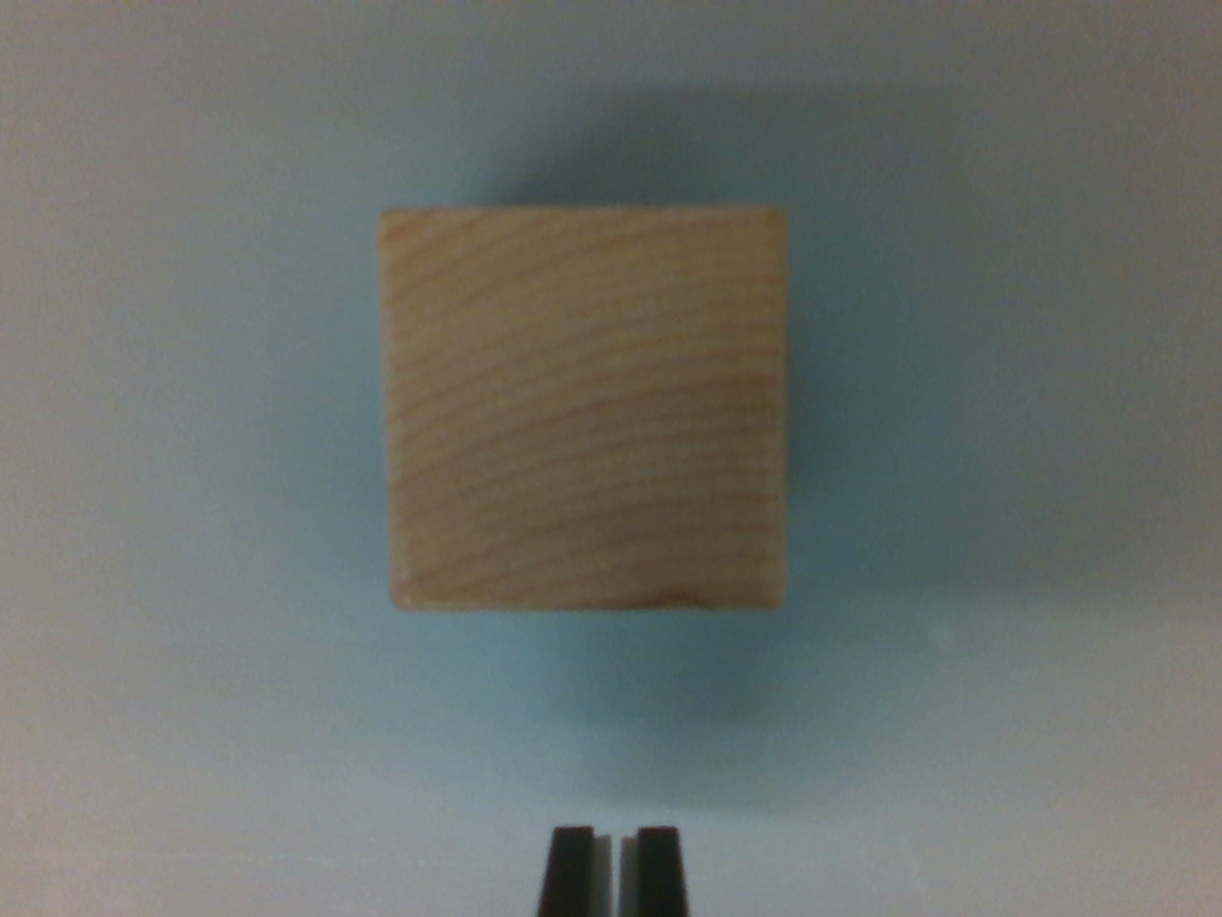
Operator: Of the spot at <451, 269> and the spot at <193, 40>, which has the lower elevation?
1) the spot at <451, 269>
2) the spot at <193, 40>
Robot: 2
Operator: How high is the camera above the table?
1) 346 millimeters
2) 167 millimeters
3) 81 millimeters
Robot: 2
